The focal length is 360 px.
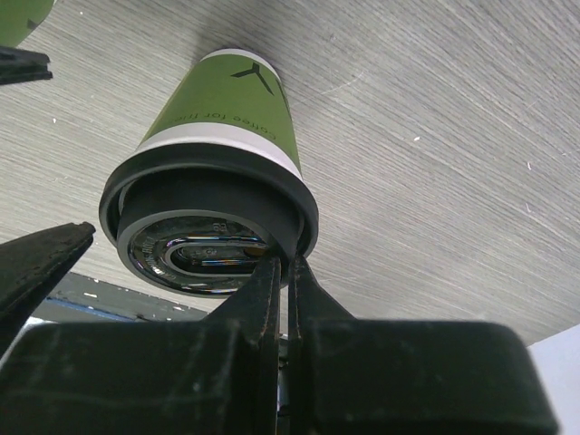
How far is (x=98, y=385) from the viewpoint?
0.03 metres

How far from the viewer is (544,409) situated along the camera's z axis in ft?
0.10

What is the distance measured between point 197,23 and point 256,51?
3.6cm

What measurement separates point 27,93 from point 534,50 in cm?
31.5

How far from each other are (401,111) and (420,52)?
39mm

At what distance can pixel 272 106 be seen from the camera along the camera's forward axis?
0.16 m

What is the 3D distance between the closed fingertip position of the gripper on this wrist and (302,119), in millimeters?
124

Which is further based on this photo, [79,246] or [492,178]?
[492,178]

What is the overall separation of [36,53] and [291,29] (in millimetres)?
138

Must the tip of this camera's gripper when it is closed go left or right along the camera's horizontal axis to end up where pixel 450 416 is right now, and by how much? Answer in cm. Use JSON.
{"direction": "right", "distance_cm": 1.6}

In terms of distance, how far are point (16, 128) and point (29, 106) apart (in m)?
0.02

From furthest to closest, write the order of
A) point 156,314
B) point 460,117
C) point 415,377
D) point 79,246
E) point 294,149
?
point 156,314 > point 460,117 > point 294,149 > point 79,246 > point 415,377

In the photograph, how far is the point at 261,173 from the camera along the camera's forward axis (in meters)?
0.12

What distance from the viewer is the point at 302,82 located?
22.2 cm

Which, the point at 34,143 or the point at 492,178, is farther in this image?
the point at 492,178

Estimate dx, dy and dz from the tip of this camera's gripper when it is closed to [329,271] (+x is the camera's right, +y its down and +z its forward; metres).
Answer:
(0.041, 0.037, 0.209)

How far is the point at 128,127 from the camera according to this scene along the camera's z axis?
9.54 inches

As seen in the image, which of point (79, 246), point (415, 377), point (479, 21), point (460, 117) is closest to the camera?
point (415, 377)

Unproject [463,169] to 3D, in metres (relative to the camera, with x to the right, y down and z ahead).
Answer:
(0.132, -0.036, 0.272)

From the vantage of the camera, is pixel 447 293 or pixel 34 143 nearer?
pixel 34 143

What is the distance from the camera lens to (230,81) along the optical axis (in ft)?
0.53

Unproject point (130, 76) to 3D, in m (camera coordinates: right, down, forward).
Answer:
(-0.100, -0.087, 0.218)

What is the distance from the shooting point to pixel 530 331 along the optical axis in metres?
0.45

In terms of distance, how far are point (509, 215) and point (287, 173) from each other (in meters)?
0.26

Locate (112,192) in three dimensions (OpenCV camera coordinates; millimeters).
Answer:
(-64, -9, 127)

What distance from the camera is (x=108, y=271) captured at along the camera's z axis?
353 mm

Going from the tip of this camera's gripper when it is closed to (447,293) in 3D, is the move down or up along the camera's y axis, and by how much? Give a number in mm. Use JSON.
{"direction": "down", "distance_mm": 66}
